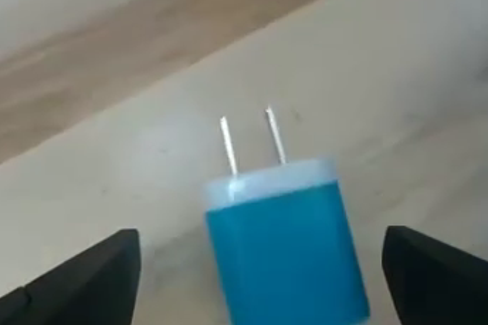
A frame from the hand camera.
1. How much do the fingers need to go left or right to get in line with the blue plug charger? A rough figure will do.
4 mm right
